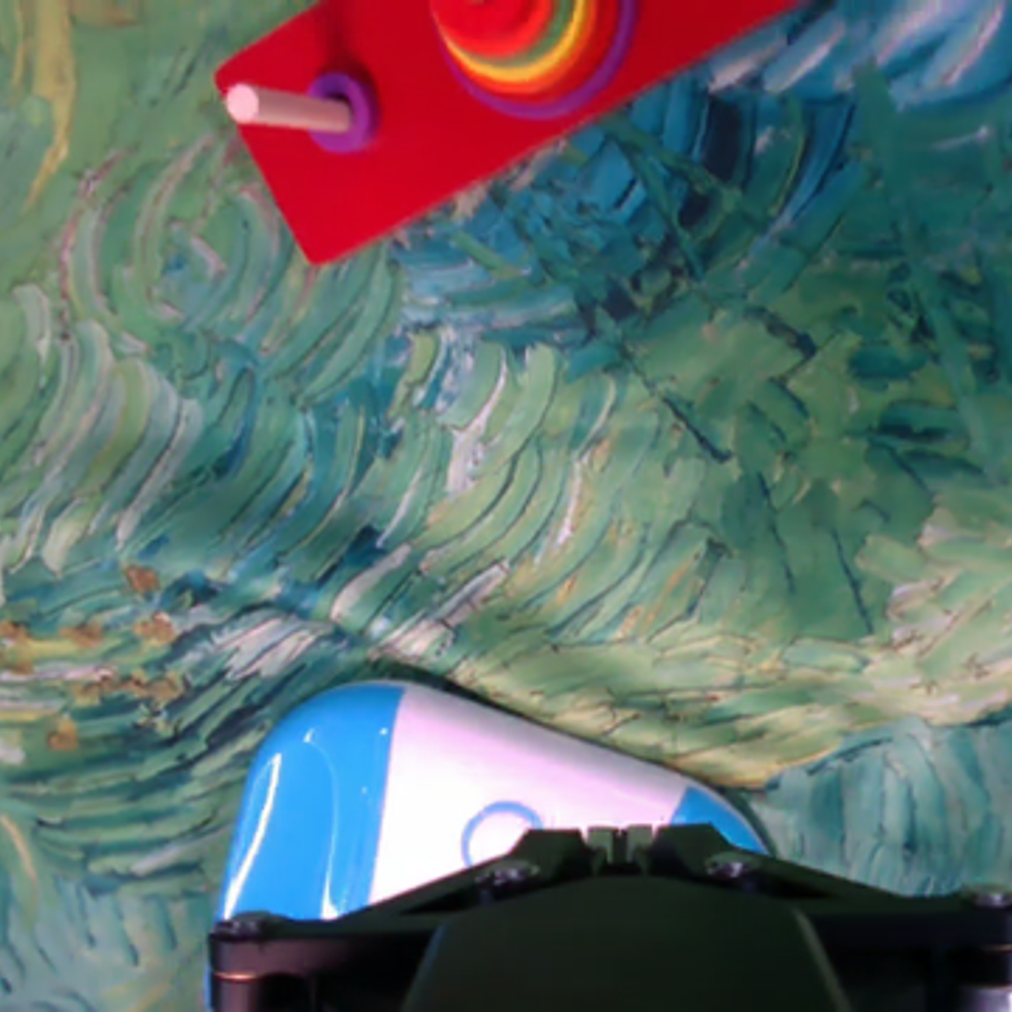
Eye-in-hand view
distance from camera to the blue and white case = 0.403m
